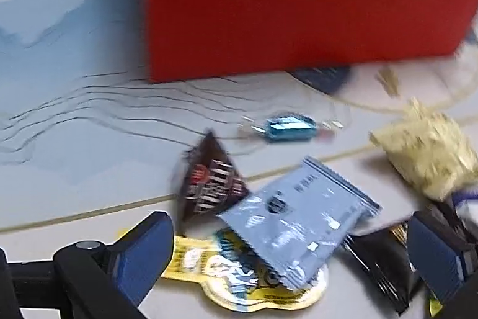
Given the dark triangular packet near (207, 182) and the red box near (309, 18), the object that is smaller in reality is the dark triangular packet.
Horizontal move in the image needed to bring the pale yellow bag near (430, 157) to the light blue packet near (300, 220): left.
the on-screen vertical direction for getting the red box near (309, 18) to the dark triangular packet near (207, 182) is down
From the camera's view, relative to the blue wrapped candy, the pale yellow bag near (430, 157) is on the right.
compared to the red box near (309, 18), the pale yellow bag near (430, 157) is more to the right in this shot.
In this picture, the dark triangular packet near (207, 182) is positioned, with respect to the light blue packet near (300, 220), to the left.
